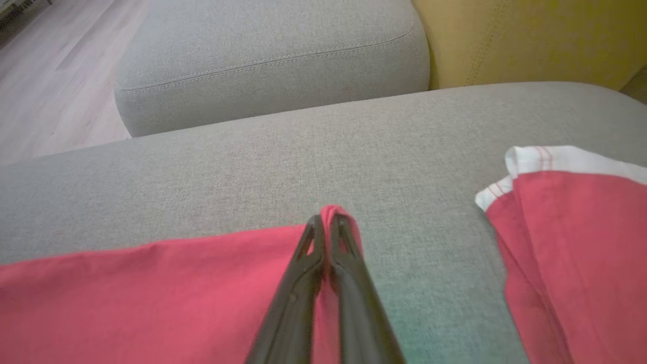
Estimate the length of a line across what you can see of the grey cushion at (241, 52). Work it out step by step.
Physical size ≈ 51.3 cm
Endpoints: (117, 73), (420, 24)
Size in pixels = √((420 - 117)² + (73 - 24)²) = 307 px
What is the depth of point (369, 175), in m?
0.195
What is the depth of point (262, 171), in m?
0.211
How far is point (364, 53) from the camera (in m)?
0.376
